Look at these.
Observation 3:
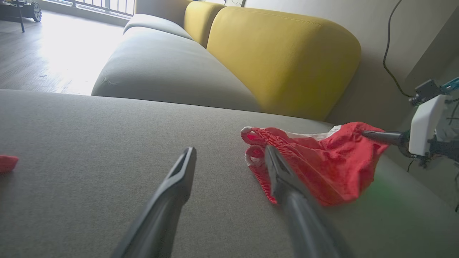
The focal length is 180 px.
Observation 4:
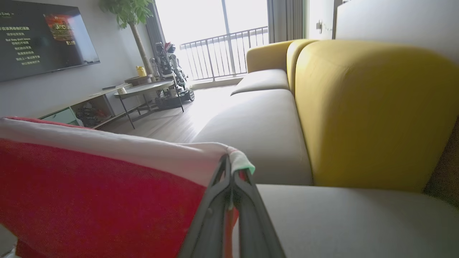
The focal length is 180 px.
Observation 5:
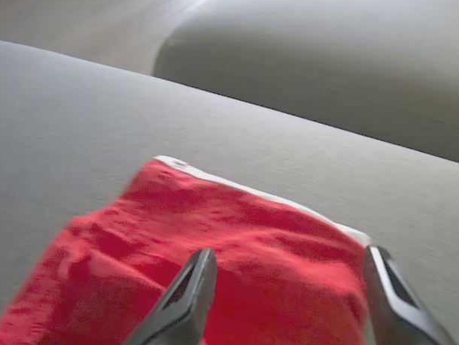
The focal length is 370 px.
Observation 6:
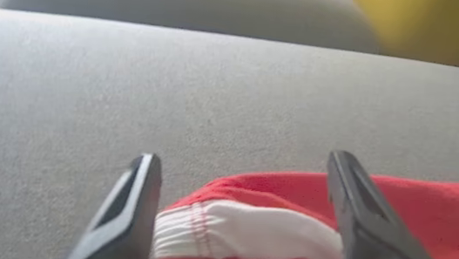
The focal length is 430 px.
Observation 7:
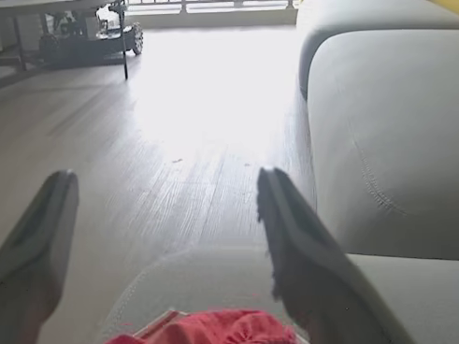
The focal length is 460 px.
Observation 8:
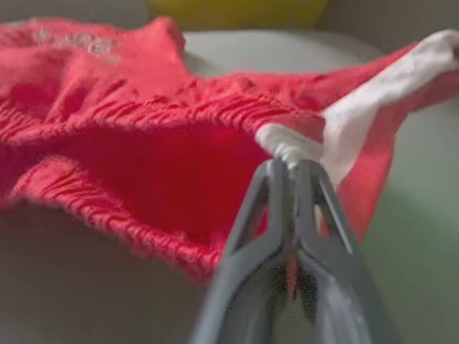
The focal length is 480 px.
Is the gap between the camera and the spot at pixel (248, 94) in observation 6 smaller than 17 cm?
no
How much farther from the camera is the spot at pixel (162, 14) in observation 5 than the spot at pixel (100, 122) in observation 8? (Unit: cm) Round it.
165 cm
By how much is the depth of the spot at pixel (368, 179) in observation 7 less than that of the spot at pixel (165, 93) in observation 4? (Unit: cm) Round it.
249 cm
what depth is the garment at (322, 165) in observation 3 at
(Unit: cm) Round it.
30 cm
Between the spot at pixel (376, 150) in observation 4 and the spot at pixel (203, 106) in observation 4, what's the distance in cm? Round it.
259 cm
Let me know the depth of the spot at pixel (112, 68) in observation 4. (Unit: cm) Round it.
290 cm
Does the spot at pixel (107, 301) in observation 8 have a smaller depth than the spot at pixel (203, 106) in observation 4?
yes
